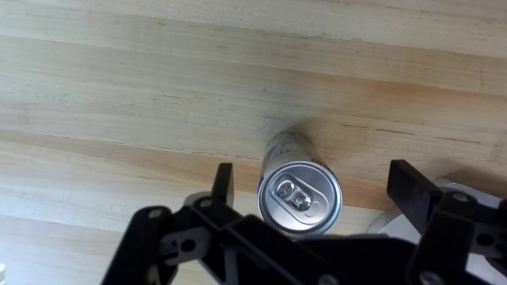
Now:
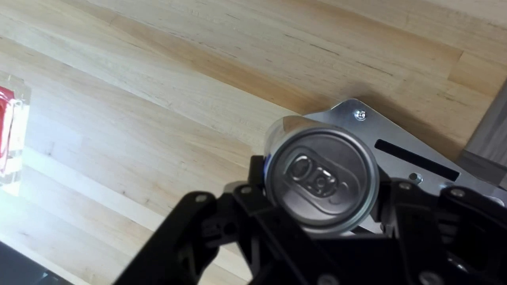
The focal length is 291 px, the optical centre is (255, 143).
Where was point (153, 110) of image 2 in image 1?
hidden
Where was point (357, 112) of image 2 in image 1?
hidden
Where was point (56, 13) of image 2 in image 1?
[24, 161]
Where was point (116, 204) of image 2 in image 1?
out of view
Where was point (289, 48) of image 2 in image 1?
[352, 139]
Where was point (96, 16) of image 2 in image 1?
[85, 154]
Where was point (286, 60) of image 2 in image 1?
[351, 153]
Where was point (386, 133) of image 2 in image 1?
hidden
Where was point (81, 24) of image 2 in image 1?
[64, 167]
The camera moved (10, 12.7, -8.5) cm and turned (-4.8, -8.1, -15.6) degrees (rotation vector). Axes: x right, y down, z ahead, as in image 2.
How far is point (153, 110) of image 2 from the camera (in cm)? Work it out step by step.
Match in image 1: hidden, so can't triangulate
Estimated depth ≈ 43.7 cm
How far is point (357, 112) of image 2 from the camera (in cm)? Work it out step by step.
Match in image 1: hidden, so can't triangulate
Estimated depth ≈ 34.9 cm
